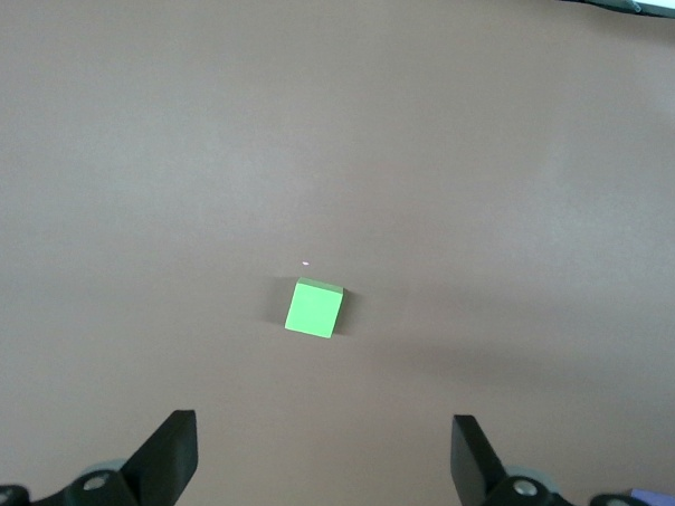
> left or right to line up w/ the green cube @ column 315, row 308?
Left.
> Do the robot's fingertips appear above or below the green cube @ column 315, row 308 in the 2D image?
Below.
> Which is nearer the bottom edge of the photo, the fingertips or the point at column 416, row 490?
The point at column 416, row 490.
